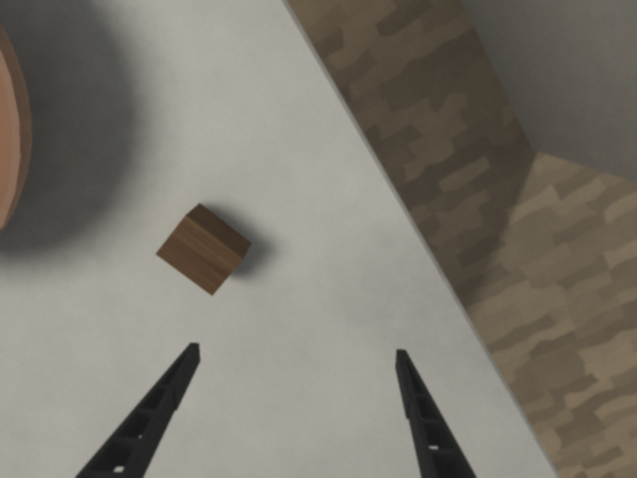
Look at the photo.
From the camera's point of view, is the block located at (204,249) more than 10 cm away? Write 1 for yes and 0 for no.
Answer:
1
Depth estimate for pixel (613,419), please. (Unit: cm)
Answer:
136 cm.
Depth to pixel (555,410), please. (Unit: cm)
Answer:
135 cm.
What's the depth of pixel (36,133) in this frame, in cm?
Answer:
24 cm.
